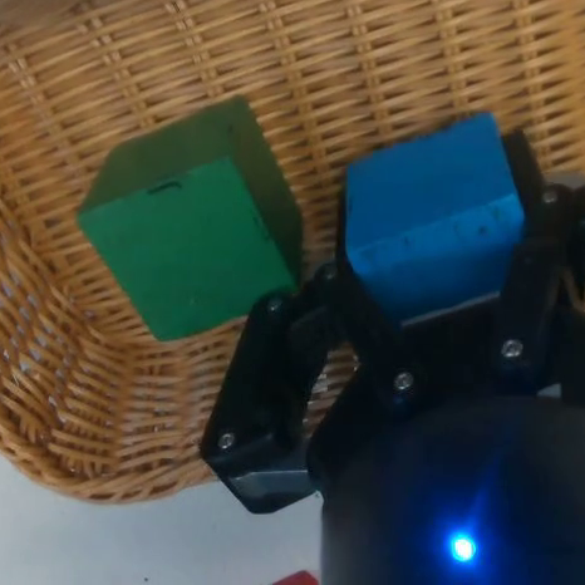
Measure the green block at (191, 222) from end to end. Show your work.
True span ≈ 6.7 cm
Endpoints: (149, 134), (237, 315)
Span in pixels = √((237 - 149)² + (315 - 134)²) = 201 px
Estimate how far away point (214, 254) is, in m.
0.221
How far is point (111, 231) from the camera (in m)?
0.217
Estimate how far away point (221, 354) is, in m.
0.304
